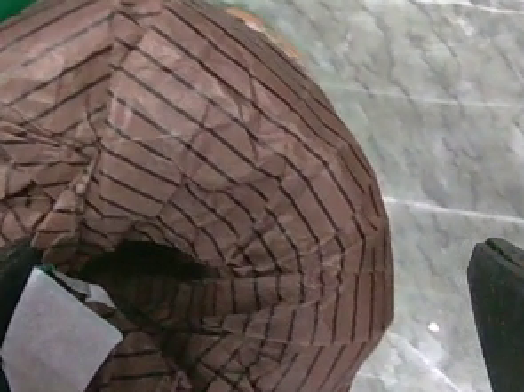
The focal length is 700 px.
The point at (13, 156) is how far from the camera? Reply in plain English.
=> In this image, the depth of the point at (13, 156) is roughly 129 mm.
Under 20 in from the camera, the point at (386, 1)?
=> Yep.
